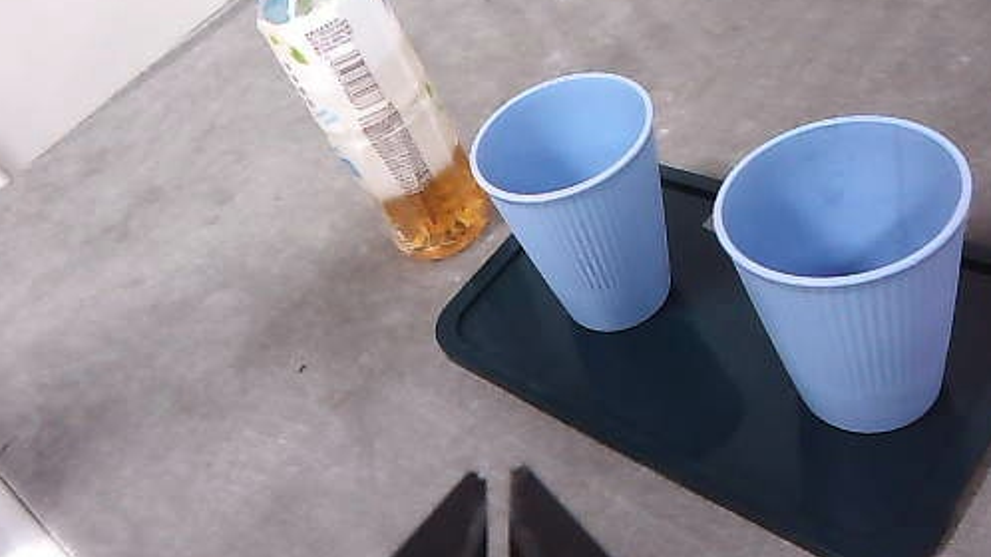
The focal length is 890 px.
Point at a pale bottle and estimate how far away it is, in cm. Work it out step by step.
Location: (369, 90)
Edge pixels: (307, 108), (412, 48)
Size in pixels = √((412 − 307)² + (108 − 48)²) = 121 px
True size ≈ 6.1 cm
Depth = focal length × true size / size in pixels = 890 × 6.1 / 121 = 44.9 cm
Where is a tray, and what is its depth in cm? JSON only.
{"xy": [896, 498], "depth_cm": 34.0}
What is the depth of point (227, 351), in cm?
54.6
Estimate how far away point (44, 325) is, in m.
0.638
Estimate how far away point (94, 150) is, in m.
0.795
